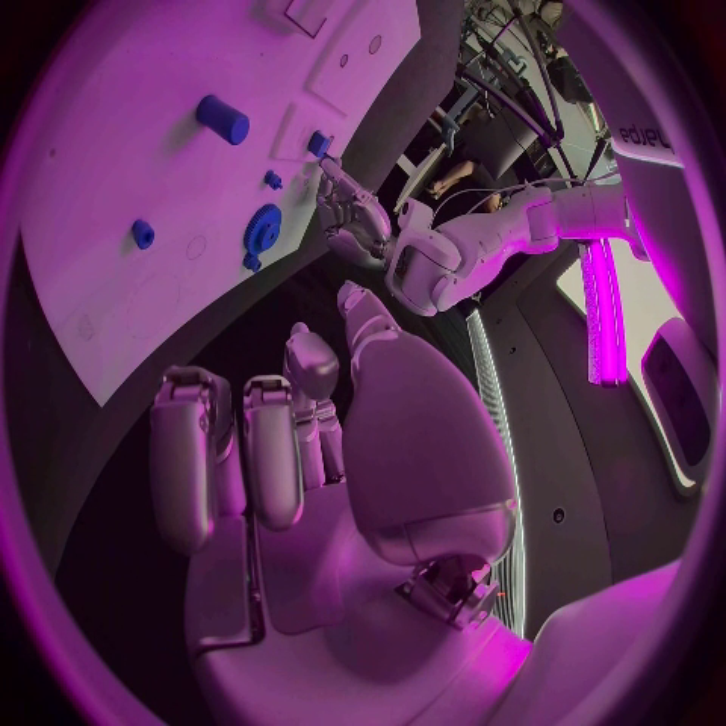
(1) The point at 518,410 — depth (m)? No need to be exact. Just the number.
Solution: 1.4
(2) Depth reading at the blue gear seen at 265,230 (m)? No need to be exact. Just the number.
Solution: 0.2
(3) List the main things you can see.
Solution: Robot hands, a robot arm, a pale board, blue parts, cables, light strips
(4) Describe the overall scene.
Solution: A wide, round-edged view shows a robot's hand in the foreground, with another robot hand and arm reaching toward a pale board. Several blue parts, including a toothed wheel and cylinders, sit on the board. Pink-purple light tints much of the scene, and cables and equipment are visible in the background.
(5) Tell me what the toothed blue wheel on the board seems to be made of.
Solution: It looks like it is made of plastic.
